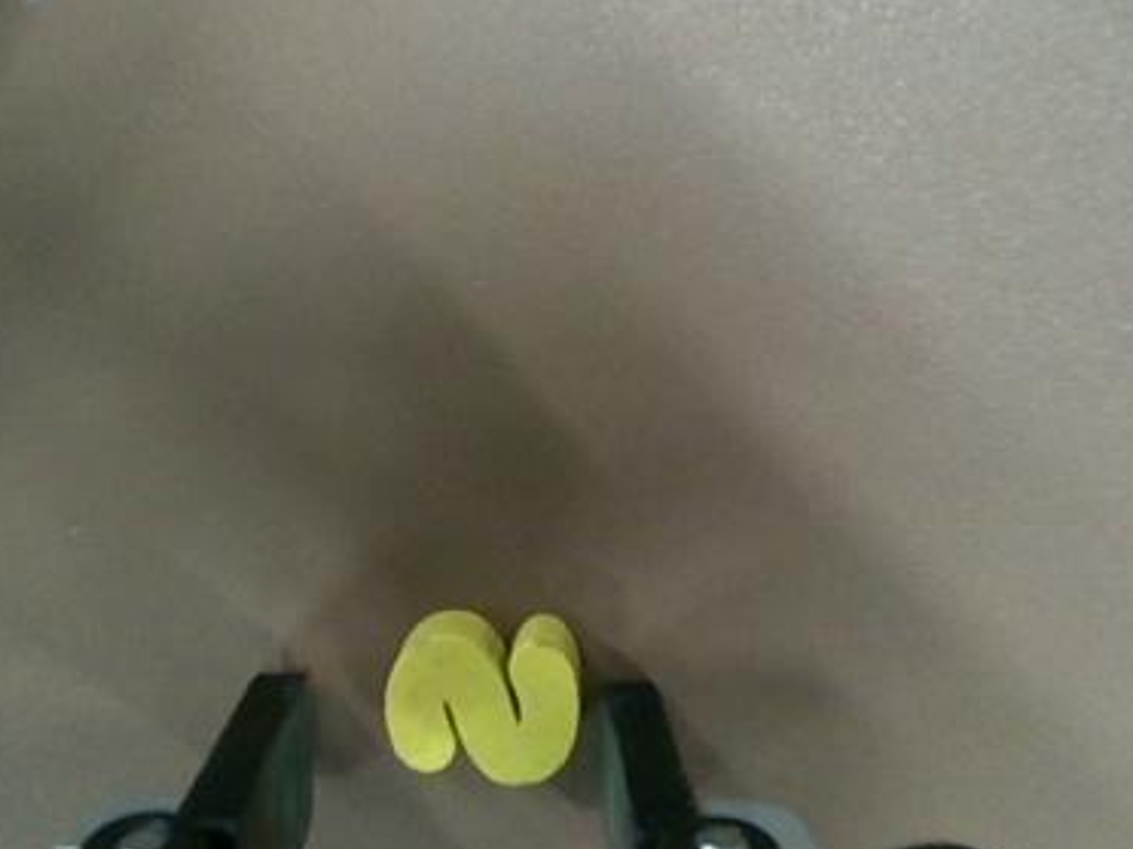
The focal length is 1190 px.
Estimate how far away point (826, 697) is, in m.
0.151
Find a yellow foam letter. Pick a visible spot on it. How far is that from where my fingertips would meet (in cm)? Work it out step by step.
Where the fingertips would meet: pixel (451, 741), depth ≈ 16.4 cm
Yellow foam letter: pixel (450, 691), depth ≈ 14.7 cm
Ahead = object depth - fingertip depth = 14.7 - 16.4 = -1.7 cm
Right of the fingertips ≈ 0.1 cm
Down from the fingertips ≈ -1.3 cm
Distance = √(ahead² + right² + down²) = √((-1.7)² + 0.1² + (-1.3)²) = 2.1 cm
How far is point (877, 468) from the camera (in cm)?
14.6
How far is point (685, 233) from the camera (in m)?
0.143
